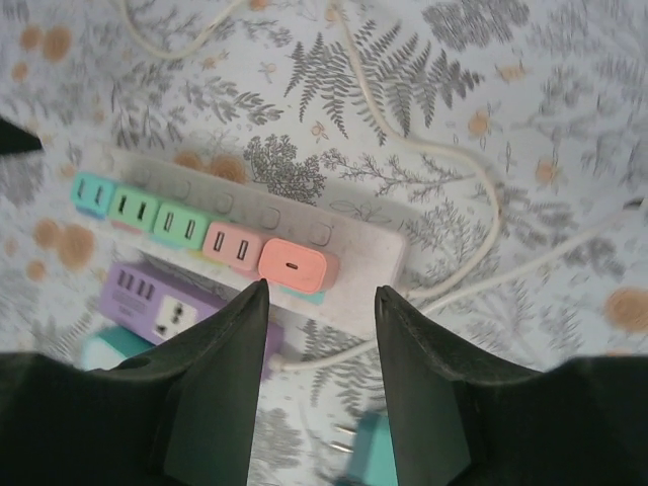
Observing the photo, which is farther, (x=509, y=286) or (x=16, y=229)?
(x=16, y=229)

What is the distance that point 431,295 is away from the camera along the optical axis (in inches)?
11.28

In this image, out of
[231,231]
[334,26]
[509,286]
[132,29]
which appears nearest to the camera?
[231,231]

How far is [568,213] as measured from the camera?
0.893 ft

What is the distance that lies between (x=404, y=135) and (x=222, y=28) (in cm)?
20.1

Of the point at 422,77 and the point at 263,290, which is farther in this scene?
the point at 422,77

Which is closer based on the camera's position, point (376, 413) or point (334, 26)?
point (376, 413)

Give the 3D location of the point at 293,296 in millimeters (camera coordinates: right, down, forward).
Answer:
(-24, 40, 290)

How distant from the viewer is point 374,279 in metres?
0.274

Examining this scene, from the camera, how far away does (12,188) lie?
1.383ft

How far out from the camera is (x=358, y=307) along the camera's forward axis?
0.275 metres

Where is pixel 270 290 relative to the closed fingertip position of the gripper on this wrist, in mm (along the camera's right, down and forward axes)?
(-39, 17, 145)

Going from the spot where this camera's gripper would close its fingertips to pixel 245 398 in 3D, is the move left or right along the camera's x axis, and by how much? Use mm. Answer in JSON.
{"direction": "left", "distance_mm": 20}

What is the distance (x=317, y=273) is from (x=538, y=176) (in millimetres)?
172

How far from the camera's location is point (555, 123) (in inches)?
10.99

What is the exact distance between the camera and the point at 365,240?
279mm

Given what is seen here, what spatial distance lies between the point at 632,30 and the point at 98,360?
459mm

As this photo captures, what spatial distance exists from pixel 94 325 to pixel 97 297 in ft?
0.088

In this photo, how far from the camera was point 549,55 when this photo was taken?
0.932 ft

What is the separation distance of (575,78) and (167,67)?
13.62 inches

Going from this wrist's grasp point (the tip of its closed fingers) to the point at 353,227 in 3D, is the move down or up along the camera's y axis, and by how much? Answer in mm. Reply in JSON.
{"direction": "up", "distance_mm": 29}

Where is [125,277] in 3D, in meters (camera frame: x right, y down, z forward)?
(-0.169, 0.031, 0.333)

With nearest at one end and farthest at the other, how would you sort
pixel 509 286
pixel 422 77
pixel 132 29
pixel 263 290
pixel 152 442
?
pixel 152 442 → pixel 263 290 → pixel 509 286 → pixel 422 77 → pixel 132 29

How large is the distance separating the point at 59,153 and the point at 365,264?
0.346 m

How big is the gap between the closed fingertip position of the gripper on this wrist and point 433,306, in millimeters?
156

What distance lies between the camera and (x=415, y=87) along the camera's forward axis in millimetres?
309

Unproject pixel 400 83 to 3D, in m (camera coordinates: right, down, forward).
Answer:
(0.059, -0.124, 0.313)
